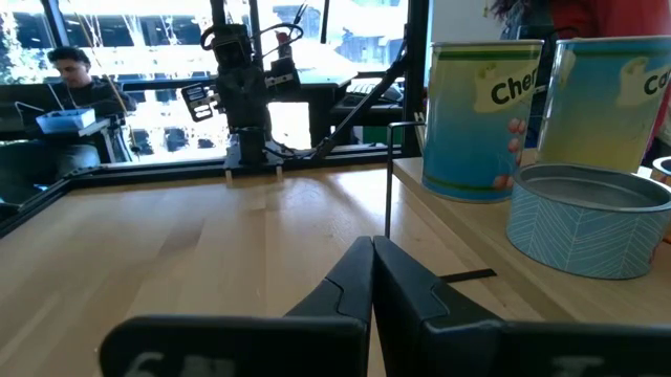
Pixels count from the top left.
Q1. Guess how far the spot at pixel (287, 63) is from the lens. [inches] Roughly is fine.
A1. From where the picture was taken, the spot at pixel (287, 63) is about 23 inches away.

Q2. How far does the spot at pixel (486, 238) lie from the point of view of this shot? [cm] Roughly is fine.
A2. From where the picture was taken, the spot at pixel (486, 238) is about 18 centimetres away.

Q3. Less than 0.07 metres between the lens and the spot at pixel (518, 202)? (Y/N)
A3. N.

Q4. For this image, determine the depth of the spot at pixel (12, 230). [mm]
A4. Seen from the camera, the spot at pixel (12, 230) lies at a depth of 513 millimetres.

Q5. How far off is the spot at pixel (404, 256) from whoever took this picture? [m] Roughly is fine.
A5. The spot at pixel (404, 256) sits 0.09 metres from the camera.

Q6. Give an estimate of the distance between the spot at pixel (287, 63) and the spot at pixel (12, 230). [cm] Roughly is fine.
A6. The estimated distance from the spot at pixel (12, 230) to the spot at pixel (287, 63) is 50 centimetres.

